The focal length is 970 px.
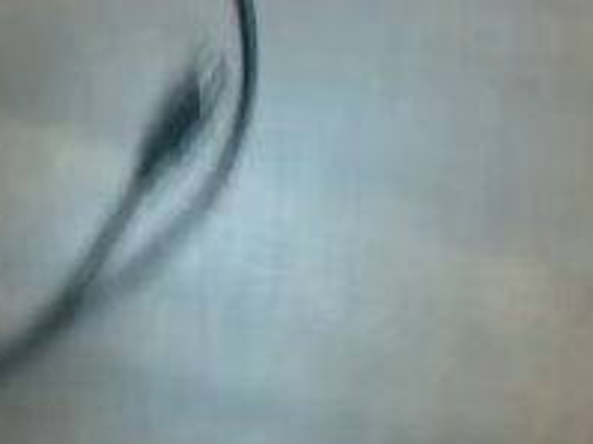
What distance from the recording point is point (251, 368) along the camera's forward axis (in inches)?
12.95

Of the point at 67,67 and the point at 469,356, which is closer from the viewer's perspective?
the point at 67,67

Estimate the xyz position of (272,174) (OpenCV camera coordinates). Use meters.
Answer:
(-0.009, -0.016, 0.333)

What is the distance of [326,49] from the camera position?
1.113 ft

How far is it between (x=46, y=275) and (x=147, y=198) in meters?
0.042

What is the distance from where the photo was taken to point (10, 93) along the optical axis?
0.309 metres

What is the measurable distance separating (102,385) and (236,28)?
12.8cm

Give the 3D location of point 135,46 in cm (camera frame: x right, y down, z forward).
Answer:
(-5.4, -5.8, 32.1)

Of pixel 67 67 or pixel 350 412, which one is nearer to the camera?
pixel 67 67

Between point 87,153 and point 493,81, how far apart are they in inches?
5.72

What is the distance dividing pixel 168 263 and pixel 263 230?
3.5 centimetres

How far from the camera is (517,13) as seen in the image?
35.9 cm

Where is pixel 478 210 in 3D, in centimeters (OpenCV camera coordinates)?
(6.3, -0.4, 35.3)

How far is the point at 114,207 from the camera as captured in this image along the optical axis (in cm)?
31.7

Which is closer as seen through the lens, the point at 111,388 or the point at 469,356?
the point at 111,388

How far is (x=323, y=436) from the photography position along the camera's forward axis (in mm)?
335

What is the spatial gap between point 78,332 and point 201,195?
0.201ft

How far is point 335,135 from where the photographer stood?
1.113 ft

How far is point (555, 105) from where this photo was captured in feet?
1.190

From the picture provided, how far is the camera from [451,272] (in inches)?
13.77

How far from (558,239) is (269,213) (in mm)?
107

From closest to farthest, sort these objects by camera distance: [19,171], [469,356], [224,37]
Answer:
[19,171] → [224,37] → [469,356]

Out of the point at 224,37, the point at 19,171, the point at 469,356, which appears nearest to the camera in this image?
the point at 19,171
